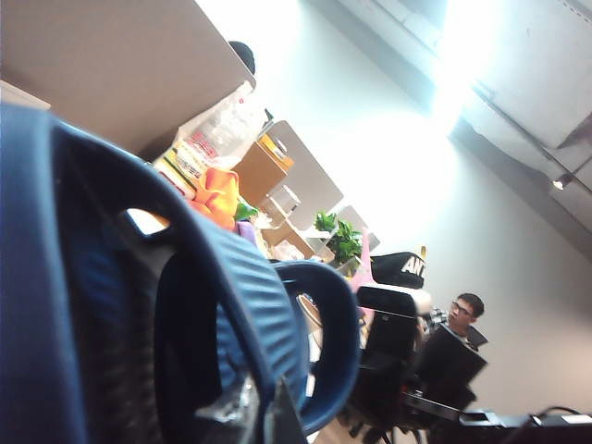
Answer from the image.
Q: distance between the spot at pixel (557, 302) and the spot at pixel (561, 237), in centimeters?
Roughly 61.3 centimeters in a straight line.
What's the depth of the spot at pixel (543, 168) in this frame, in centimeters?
I'd estimate 379.1 centimeters.
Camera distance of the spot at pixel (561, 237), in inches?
The camera is 158.0 inches from the spot at pixel (561, 237).
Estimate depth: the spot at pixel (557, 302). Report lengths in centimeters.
Somewhere near 396.5 centimeters.
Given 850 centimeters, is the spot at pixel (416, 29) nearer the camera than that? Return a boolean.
True
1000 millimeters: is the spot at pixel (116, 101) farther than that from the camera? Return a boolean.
False
